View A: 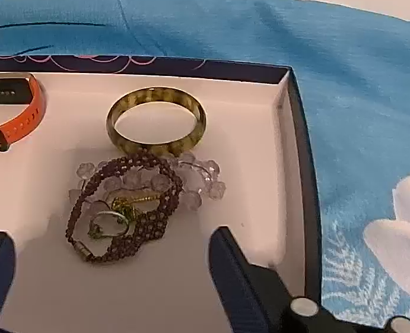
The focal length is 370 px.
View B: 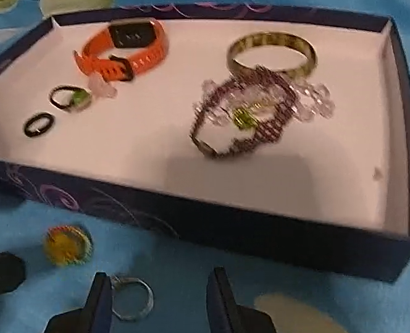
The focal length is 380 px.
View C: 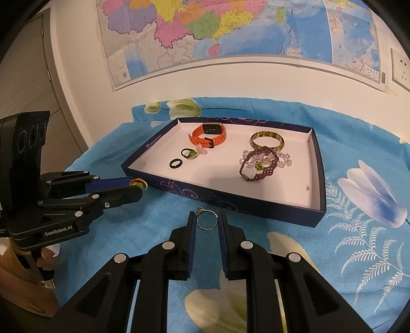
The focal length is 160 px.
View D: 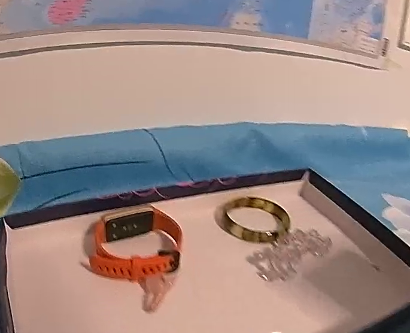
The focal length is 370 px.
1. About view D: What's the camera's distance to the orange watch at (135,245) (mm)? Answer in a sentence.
Seen from the camera, the orange watch at (135,245) lies at a depth of 278 mm.
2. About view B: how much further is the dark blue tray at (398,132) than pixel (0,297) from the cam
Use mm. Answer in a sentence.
Relative to the camera, the dark blue tray at (398,132) is deeper than pixel (0,297) by 32 mm.
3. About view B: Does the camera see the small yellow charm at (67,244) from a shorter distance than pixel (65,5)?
yes
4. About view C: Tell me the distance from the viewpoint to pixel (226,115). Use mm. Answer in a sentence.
The camera is separated from pixel (226,115) by 379 mm.
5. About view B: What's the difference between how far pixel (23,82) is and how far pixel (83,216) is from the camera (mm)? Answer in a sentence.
Subtracting the depth of pixel (83,216) from that of pixel (23,82) gives 109 mm.
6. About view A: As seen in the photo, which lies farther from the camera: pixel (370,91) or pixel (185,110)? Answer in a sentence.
Comparing pixel (370,91) with pixel (185,110), the object at greater depth is pixel (370,91).
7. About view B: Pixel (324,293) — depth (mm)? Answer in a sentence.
The camera sees pixel (324,293) at a depth of 136 mm.
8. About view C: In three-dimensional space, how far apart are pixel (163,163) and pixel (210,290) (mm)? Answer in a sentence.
Pixel (163,163) and pixel (210,290) are 216 mm apart.
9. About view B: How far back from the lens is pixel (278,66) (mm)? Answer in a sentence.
The z-distance from the camera to pixel (278,66) is 251 mm.
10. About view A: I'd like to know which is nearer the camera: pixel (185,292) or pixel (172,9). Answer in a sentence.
The nearer to the camera, of pixel (185,292) and pixel (172,9), is pixel (185,292).
